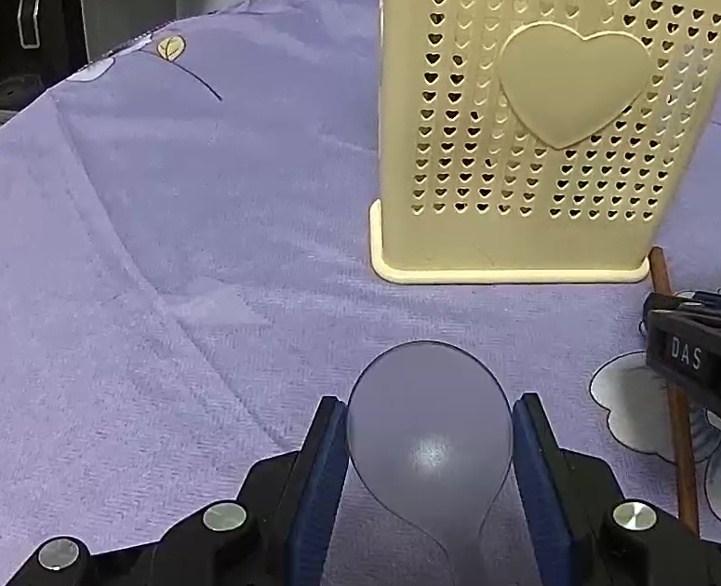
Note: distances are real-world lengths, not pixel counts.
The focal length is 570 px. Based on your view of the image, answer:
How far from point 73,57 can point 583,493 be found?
829 mm

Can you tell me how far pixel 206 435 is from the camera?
19.0cm

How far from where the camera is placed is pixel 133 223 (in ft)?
0.902

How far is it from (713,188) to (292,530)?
339 millimetres

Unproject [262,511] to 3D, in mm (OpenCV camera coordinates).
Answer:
(-17, 35, 87)

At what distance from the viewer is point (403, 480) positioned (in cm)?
12.3

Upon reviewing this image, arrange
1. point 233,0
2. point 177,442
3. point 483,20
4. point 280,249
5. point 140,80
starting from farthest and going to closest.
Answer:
1. point 233,0
2. point 140,80
3. point 280,249
4. point 177,442
5. point 483,20

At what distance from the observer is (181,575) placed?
0.225 feet

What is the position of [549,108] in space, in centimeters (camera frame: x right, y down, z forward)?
(6.6, -6.6, 18.7)

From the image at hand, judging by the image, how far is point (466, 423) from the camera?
0.125 m

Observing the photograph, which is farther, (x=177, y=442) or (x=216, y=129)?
(x=216, y=129)

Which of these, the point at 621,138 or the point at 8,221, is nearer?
the point at 621,138

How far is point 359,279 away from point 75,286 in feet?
0.435

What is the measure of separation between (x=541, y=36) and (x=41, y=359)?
0.747 feet

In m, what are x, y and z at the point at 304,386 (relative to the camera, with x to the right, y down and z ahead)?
(-0.021, 0.034, 0.208)

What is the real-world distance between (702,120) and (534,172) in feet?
0.243

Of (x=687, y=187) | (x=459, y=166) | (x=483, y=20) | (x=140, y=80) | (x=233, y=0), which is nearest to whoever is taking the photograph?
(x=483, y=20)

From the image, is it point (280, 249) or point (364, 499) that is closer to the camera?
point (364, 499)

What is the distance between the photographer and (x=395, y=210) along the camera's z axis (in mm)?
226

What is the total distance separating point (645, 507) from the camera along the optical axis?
0.075m

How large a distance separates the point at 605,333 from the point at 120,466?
0.647ft

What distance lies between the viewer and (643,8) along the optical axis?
6.21 inches

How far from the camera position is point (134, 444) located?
18.6 cm
